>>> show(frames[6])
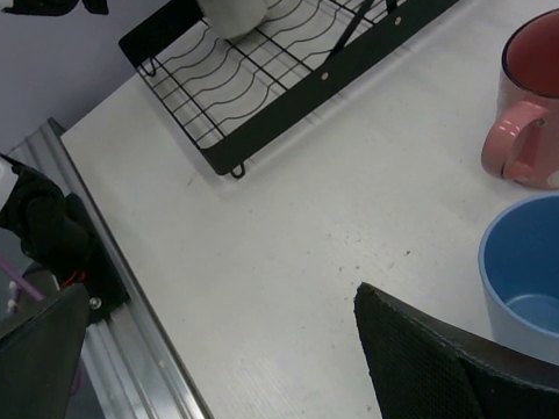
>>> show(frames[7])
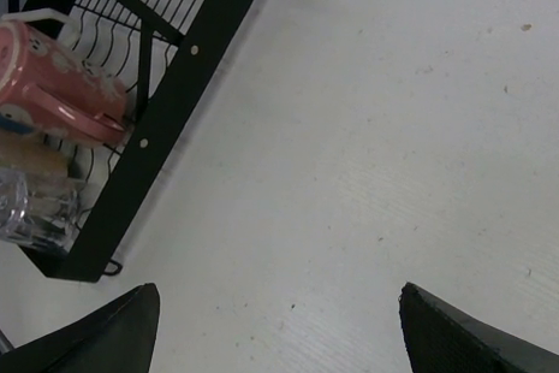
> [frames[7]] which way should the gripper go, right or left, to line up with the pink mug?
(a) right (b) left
b
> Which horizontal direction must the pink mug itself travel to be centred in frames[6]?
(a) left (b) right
a
